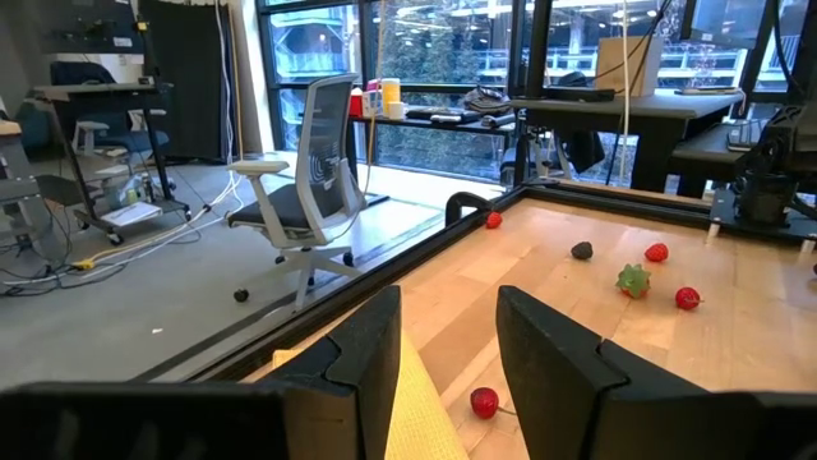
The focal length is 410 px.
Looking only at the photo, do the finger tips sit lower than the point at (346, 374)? No
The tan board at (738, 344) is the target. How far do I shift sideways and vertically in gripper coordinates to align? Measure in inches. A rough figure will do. Right by 12in, down by 7in
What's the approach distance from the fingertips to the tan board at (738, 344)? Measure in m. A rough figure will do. Roughly 0.24m
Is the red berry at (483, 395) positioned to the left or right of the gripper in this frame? Right
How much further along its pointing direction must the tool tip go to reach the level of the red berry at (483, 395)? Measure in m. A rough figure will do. Roughly 0.16m
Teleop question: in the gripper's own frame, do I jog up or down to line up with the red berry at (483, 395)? Down
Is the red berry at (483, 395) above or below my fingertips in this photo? Below
